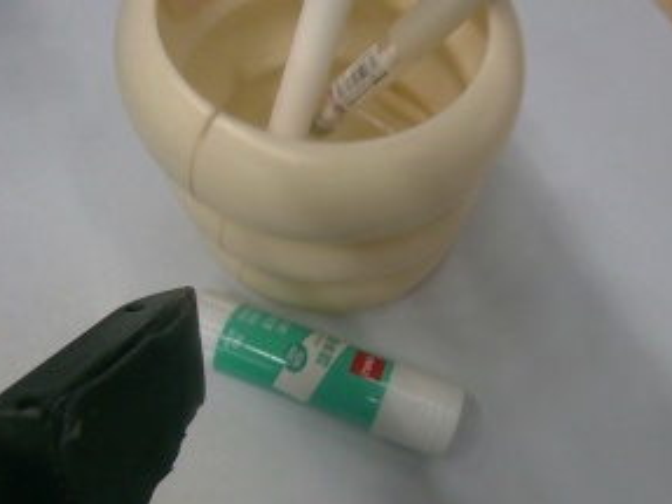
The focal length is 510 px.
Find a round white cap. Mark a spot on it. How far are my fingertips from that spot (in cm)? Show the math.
Where the fingertips would meet: at (433, 310), depth ≈ 11.2 cm
Round white cap: at (420, 413), depth ≈ 16.3 cm
Forward = object depth − fingertip depth = 16.3 − 11.2 = 5.1 cm
Right of the fingertips ≈ 0.0 cm
Down from the fingertips ≈ 3.6 cm
Distance = √(forward² + right² + down²) = √(5.1² + 0.0² + 3.6²) = 6.2 cm
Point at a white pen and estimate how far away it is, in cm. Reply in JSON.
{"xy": [361, 80], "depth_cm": 14.4}
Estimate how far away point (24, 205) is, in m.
0.196
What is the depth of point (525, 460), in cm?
18.5
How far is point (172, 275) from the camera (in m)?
0.193
